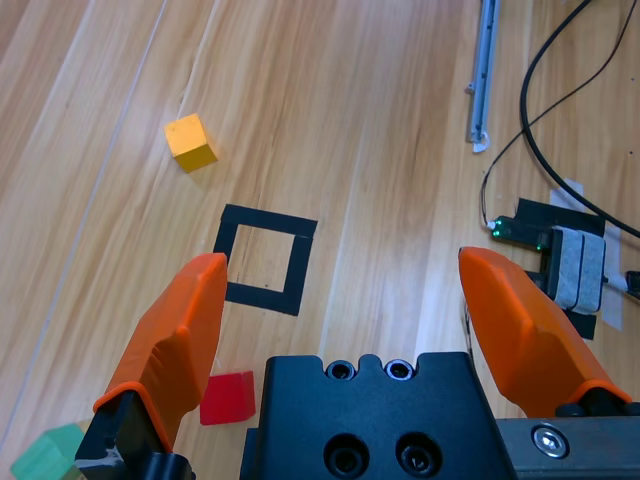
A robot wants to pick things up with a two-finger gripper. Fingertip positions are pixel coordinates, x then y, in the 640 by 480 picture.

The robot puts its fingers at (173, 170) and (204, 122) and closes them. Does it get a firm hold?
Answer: Yes

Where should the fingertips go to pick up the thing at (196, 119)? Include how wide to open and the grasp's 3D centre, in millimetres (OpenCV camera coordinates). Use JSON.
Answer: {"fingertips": [[169, 158], [220, 137]], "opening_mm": 61, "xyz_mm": [-138, -106, 438]}

